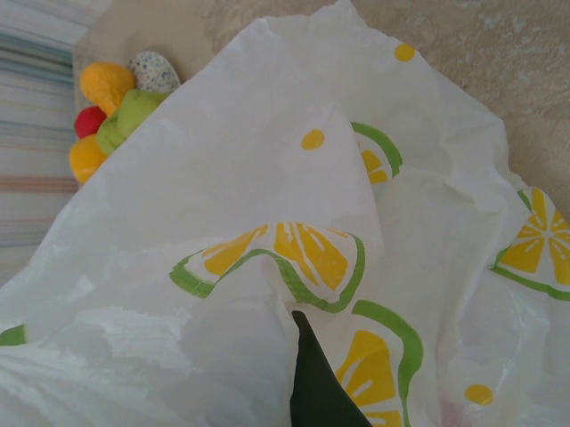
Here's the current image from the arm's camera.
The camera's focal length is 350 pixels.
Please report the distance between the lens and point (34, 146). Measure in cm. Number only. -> 70.0
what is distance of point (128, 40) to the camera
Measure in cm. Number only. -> 53.0
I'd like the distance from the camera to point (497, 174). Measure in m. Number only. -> 0.187
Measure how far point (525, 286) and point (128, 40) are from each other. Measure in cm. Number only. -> 58.5
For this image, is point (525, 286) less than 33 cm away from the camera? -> yes
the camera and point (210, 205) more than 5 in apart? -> yes
